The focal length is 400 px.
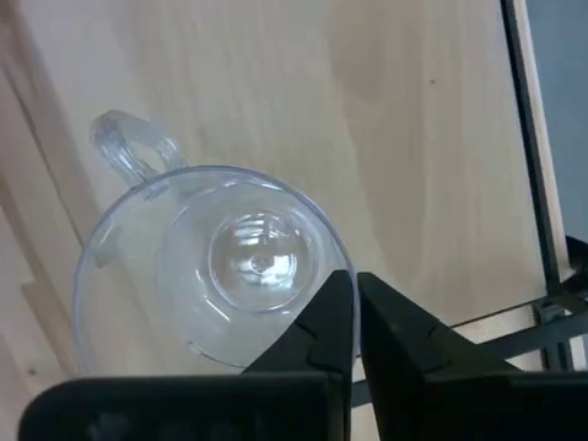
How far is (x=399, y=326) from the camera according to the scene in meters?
0.074

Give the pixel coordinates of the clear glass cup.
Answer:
(210,277)

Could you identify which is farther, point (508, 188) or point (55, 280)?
point (55, 280)

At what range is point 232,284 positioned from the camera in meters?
0.158

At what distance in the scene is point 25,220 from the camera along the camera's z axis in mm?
331

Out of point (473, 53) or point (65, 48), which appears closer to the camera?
point (473, 53)

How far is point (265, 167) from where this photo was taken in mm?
180

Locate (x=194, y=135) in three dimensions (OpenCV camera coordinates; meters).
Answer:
(-0.043, -0.037, 0.179)

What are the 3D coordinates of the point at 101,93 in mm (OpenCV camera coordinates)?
(-145, -96, 315)

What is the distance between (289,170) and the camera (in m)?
0.181

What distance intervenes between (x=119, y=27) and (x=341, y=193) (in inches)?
4.57

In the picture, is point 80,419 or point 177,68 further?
point 177,68

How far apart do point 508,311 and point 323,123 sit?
13.0 cm

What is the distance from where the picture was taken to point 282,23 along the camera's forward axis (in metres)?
0.170

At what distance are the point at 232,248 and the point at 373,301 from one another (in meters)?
0.080

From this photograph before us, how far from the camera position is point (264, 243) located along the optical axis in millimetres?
156

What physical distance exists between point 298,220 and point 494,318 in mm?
116

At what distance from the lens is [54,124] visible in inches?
12.53
